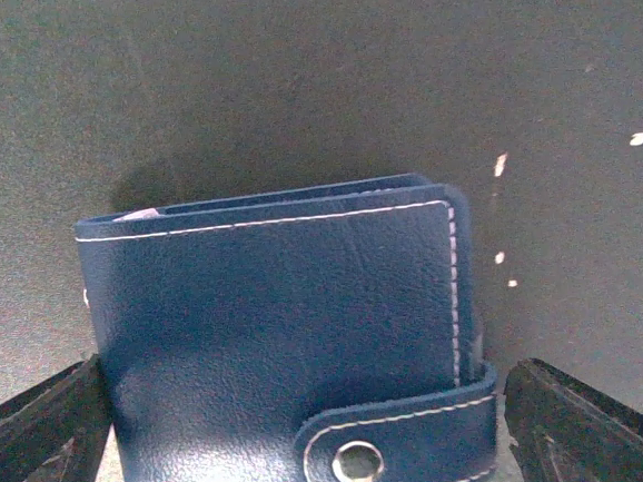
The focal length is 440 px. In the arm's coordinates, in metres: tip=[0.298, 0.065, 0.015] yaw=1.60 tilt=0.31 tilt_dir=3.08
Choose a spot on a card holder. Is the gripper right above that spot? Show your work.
Card holder: at (278, 333)
Spot straight below the gripper: (308, 384)
Offset right in the image ≈ -0.007 m
Offset up in the image ≈ 0.017 m
Image right, in the arm's axes = (cos(yaw), sin(yaw)) = (cos(1.60), sin(1.60)) = (-0.029, 1.000)
Image up, in the arm's axes = (-sin(yaw), cos(yaw)) = (-1.000, -0.029)
Move = offset right × image right + offset up × image up = -0.007 × (-0.029, 1.000) + 0.017 × (-1.000, -0.029) = (-0.017, -0.007) m
Target = tip + move = (0.298, 0.065) + (-0.017, -0.007) = (0.281, 0.058) m
Length of the move = √((-0.017)² + (-0.007)²) = 0.018 m
Lined up (within 0.02 m)? 0.018 < 0.02, so yes
